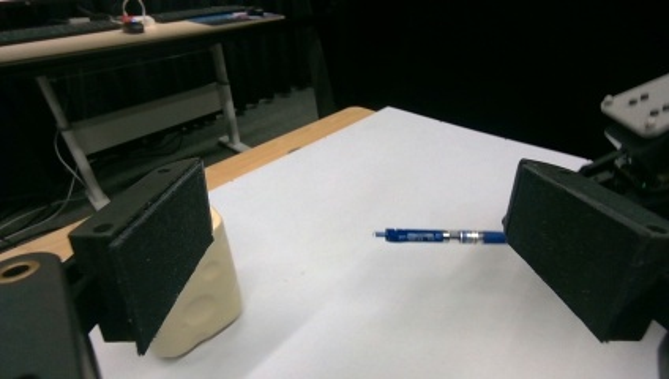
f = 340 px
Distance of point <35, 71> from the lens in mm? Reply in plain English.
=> Approximately 851 millimetres.
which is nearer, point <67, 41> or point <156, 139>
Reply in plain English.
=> Point <67, 41> is closer.
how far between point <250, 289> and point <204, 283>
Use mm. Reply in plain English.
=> I'd say 86 millimetres.
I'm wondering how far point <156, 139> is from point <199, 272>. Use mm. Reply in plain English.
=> Roughly 2098 millimetres.
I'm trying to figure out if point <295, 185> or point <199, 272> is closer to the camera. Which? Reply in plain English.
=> Point <199, 272> is closest.
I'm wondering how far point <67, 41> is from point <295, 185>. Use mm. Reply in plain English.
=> The distance is about 1079 millimetres.
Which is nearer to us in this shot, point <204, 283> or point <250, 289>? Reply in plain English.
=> Point <204, 283> is the nearer one.
